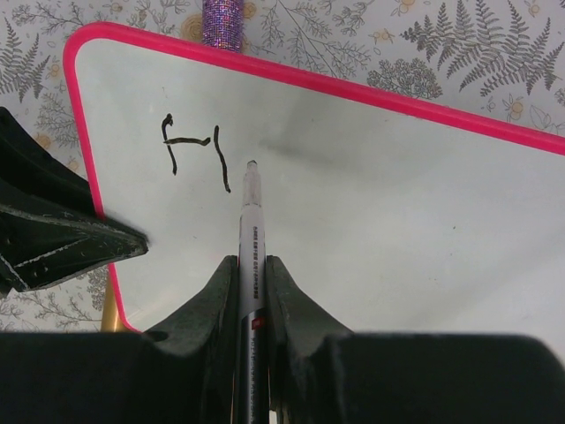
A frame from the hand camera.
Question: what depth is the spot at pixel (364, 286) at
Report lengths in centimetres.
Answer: Along the camera's viewing axis, the spot at pixel (364, 286) is 25.9 cm out.

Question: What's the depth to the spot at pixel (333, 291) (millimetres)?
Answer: In camera coordinates, the spot at pixel (333, 291) has a depth of 271 mm.

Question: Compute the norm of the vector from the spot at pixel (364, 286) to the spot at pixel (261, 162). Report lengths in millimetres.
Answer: The actual distance between the spot at pixel (364, 286) and the spot at pixel (261, 162) is close to 115 mm.

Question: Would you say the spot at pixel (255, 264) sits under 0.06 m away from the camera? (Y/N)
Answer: N

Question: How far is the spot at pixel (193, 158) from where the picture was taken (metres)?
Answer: Along the camera's viewing axis, the spot at pixel (193, 158) is 0.207 m out.

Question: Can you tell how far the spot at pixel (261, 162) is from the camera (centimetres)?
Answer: Looking through the camera, the spot at pixel (261, 162) is about 20.2 cm away.

